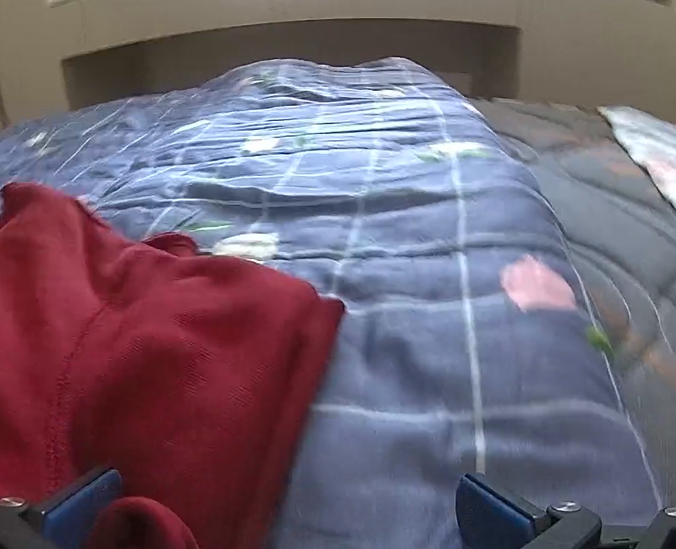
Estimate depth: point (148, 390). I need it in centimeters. 15.5 cm.
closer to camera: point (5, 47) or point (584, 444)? Point (584, 444).
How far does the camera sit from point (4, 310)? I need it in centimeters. 18.4 cm.
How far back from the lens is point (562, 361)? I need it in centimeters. 19.5 cm.
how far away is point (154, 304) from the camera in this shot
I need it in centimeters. 19.4 cm.
